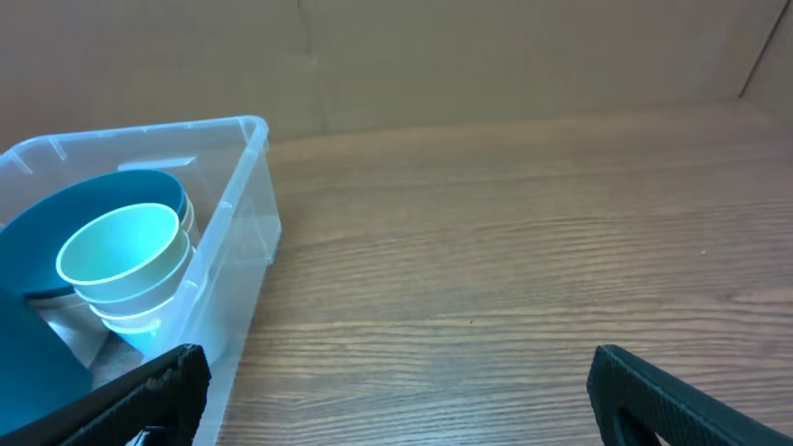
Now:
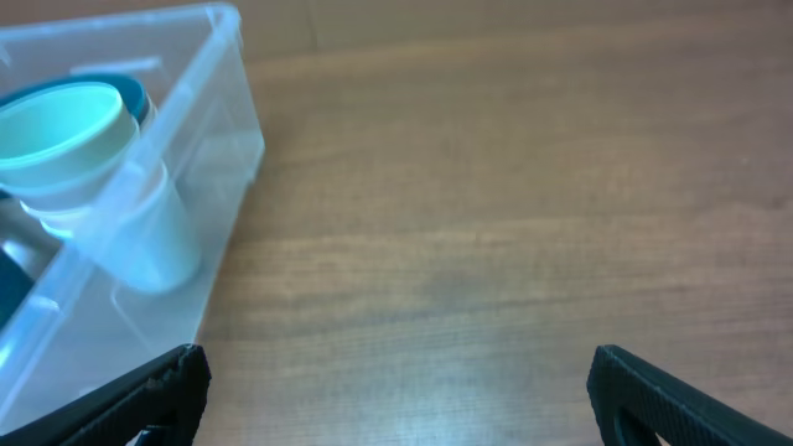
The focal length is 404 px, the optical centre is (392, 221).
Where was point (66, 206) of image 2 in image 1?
[129, 310]
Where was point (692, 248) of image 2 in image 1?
[656, 337]
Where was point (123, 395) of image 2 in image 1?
on the gripper
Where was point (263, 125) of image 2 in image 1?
[280, 207]
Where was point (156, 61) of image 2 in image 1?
[192, 158]
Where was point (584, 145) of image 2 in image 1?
[565, 235]
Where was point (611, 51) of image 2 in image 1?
[590, 141]
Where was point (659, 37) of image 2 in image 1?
[632, 129]
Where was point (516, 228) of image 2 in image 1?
[504, 315]
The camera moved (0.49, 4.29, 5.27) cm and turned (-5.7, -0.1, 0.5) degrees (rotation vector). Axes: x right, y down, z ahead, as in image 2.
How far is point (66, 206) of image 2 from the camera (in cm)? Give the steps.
In image 1: (129, 310)
Lens distortion: small
Without the rotation = (129, 310) rotated by (5.7, 0.1, -0.5) degrees = (135, 271)
Parallax in x = 135 - 66 = 69 px
Pixels from centre = 135 - 392 = -257 px
Depth = (focal length * move right - pixels from centre * move ahead) / parallax = (404 * 0.49 - (-257) * 5.27) / 69 = (197.96 - (-1354.39)) / 69 = 1552.35 / 69 = 22.5 cm
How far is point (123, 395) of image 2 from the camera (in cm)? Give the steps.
In image 1: it moves with the camera, so can't triangulate
Depth ≈ 6.8 cm
